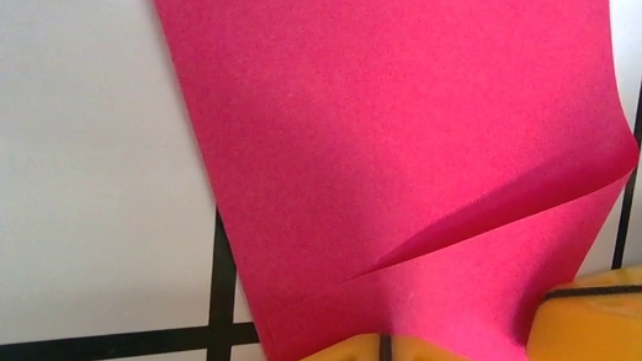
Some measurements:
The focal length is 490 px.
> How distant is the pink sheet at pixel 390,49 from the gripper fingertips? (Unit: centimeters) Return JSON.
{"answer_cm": 5.8}
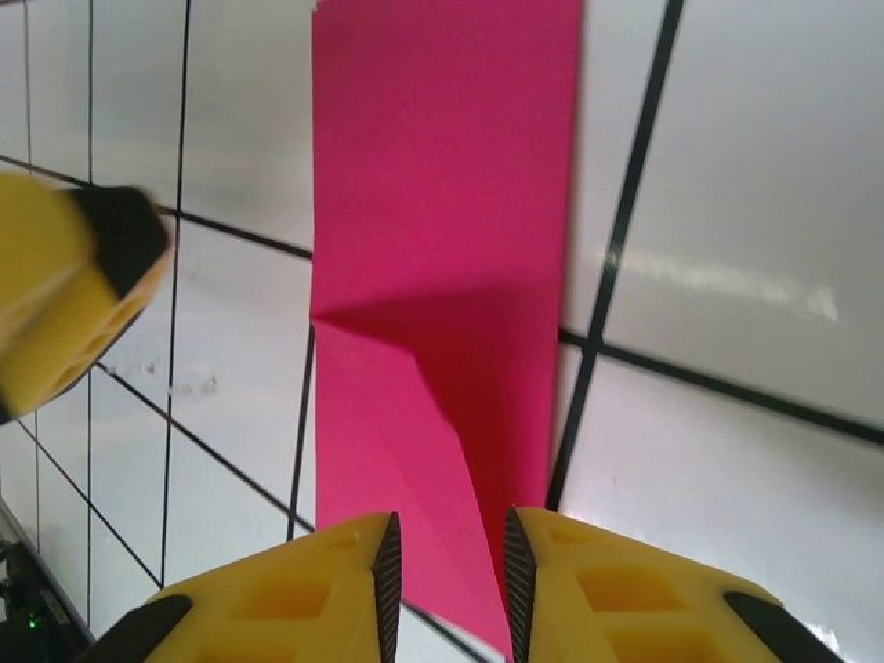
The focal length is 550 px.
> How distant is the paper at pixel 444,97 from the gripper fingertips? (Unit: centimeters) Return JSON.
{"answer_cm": 11.3}
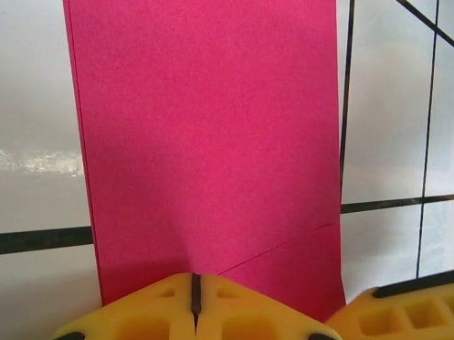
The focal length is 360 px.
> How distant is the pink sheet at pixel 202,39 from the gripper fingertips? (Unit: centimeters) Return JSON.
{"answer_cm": 6.6}
